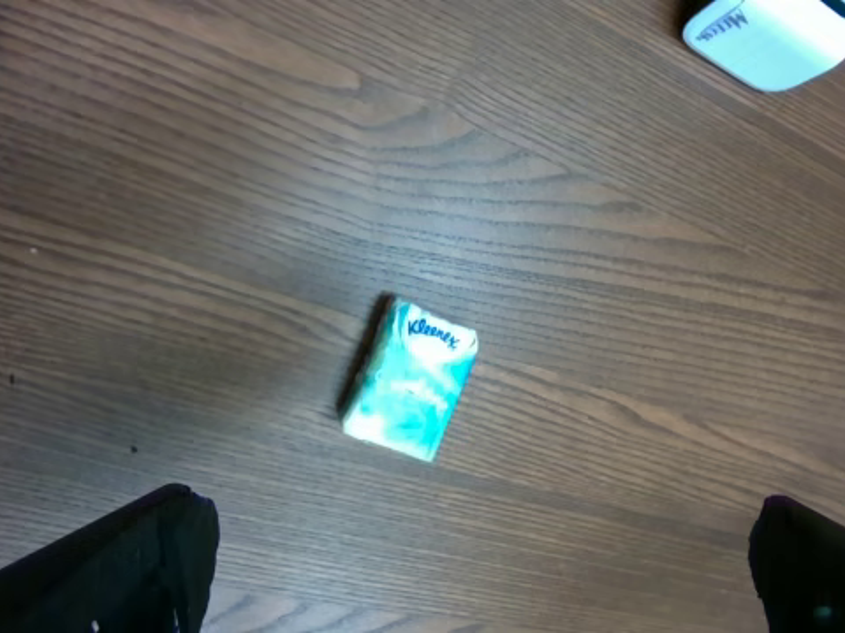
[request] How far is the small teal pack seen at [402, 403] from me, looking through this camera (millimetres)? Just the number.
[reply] 296
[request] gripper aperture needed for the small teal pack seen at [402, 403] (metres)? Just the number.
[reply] 0.051
